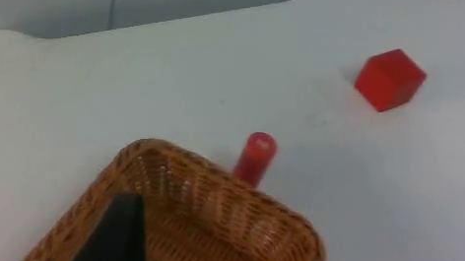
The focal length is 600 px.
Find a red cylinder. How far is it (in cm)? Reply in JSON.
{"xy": [259, 151], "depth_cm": 57.8}
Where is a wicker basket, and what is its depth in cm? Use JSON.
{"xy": [218, 234], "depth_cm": 56.8}
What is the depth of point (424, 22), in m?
0.872
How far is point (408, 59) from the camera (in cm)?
72.3
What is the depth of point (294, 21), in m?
0.832
